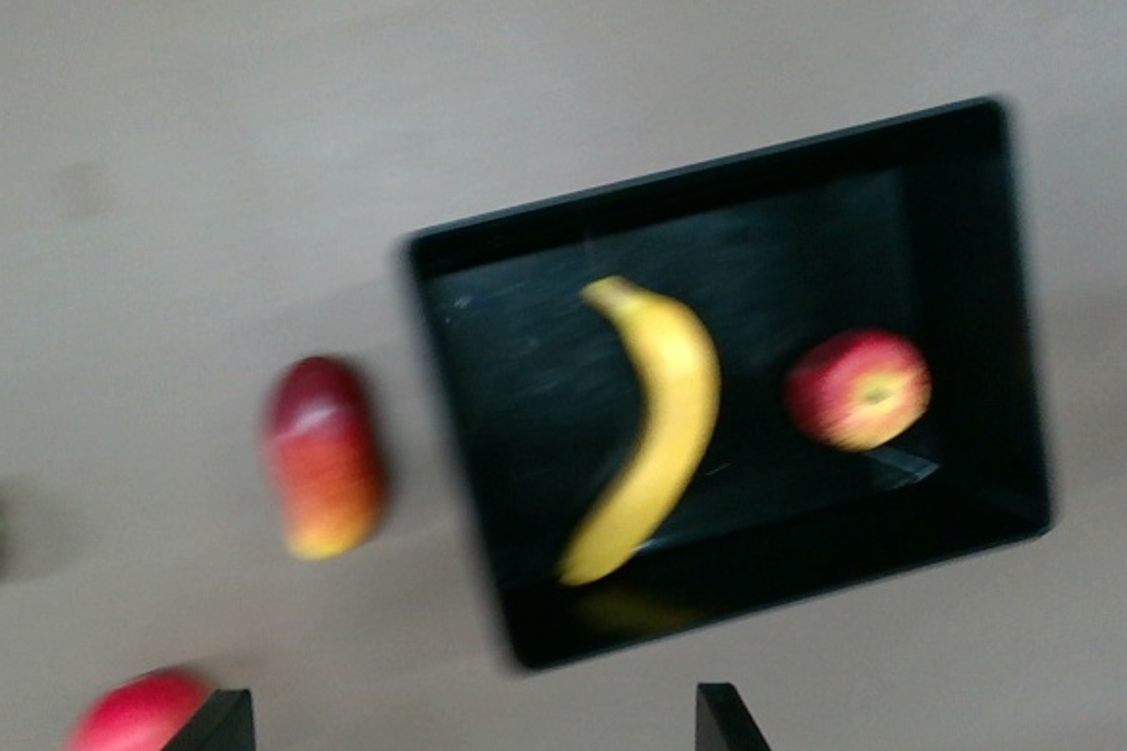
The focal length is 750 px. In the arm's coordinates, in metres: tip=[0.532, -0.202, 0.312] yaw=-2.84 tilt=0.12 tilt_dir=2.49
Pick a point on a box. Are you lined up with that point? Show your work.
Box: pixel (504, 392)
Going straight down, the gripper lands at: (476, 425)
Error right in the picture ≈ 0.019 m
Error up in the picture ≈ 0.020 m
Picture right, in the arm's axes = (cos(yaw), sin(yaw)) = (cos(-2.84), sin(-2.84)) = (-0.955, -0.297)
Picture up, in the arm's axes = (-sin(yaw), cos(yaw)) = (0.297, -0.955)
Move = error right × picture right + error up × picture up = 0.019 × (-0.955, -0.297) + 0.020 × (0.297, -0.955) = (-0.012, -0.025) m
Goal = tip + move = (0.532, -0.202) + (-0.012, -0.025) = (0.520, -0.227) m
Length of the move = √((-0.012)² + (-0.025)²) = 0.028 m
Lined up (within 0.02 m)? 0.028 ≥ 0.02, so no
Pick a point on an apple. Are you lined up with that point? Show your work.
Apple: pixel (859, 385)
Going straight down, the gripper lands at: (476, 425)
Error right in the picture ≈ 0.221 m
Error up in the picture ≈ 0.029 m
Picture right, in the arm's axes = (cos(yaw), sin(yaw)) = (cos(-2.84), sin(-2.84)) = (-0.955, -0.297)
Picture up, in the arm's axes = (-sin(yaw), cos(yaw)) = (0.297, -0.955)
Move = error right × picture right + error up × picture up = 0.221 × (-0.955, -0.297) + 0.029 × (0.297, -0.955) = (-0.202, -0.093) m
Goal = tip + move = (0.532, -0.202) + (-0.202, -0.093) = (0.330, -0.295) m
Length of the move = √((-0.202)² + (-0.093)²) = 0.222 m
Lined up (within 0.02 m)? 0.222 ≥ 0.02, so no
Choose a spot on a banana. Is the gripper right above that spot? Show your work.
Banana: pixel (647, 433)
Going straight down, the gripper lands at: (476, 425)
Error right in the picture ≈ 0.105 m
Error up in the picture ≈ -0.003 m
Picture right, in the arm's axes = (cos(yaw), sin(yaw)) = (cos(-2.84), sin(-2.84)) = (-0.955, -0.297)
Picture up, in the arm's axes = (-sin(yaw), cos(yaw)) = (0.297, -0.955)
Move = error right × picture right + error up × picture up = 0.105 × (-0.955, -0.297) + (-0.003) × (0.297, -0.955) = (-0.101, -0.028) m
Goal = tip + move = (0.532, -0.202) + (-0.101, -0.028) = (0.431, -0.230) m
Length of the move = √((-0.101)² + (-0.028)²) = 0.105 m
Lined up (within 0.02 m)? 0.105 ≥ 0.02, so no
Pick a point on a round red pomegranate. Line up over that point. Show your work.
Round red pomegranate: pixel (132, 726)
Going straight down, the gripper lands at: (476, 425)
Error right in the picture ≈ -0.211 m
Error up in the picture ≈ -0.166 m
Picture right, in the arm's axes = (cos(yaw), sin(yaw)) = (cos(-2.84), sin(-2.84)) = (-0.955, -0.297)
Picture up, in the arm's axes = (-sin(yaw), cos(yaw)) = (0.297, -0.955)
Move = error right × picture right + error up × picture up = -0.211 × (-0.955, -0.297) + (-0.166) × (0.297, -0.955) = (0.152, 0.221) m
Goal = tip + move = (0.532, -0.202) + (0.152, 0.221) = (0.684, 0.019) m
Length of the move = √(0.152² + 0.221²) = 0.268 m
Already lined up (within 0.02 m)? 0.268 ≥ 0.02, so no
